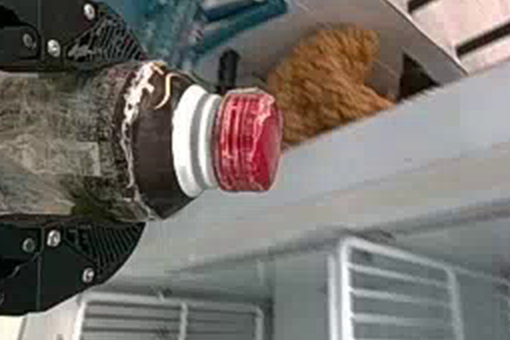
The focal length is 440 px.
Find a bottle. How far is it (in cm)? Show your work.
Location: (107, 143)
Edges: (103, 71), (103, 217)
Apparent span = 217 - 71 = 146 px
Physical span ≈ 5.0 cm
Depth = focal length · physical span / apparent span = 440 · 5.0 / 146 = 15.1 cm
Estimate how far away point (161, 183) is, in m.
0.142
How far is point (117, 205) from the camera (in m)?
0.147
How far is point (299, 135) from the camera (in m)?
1.150
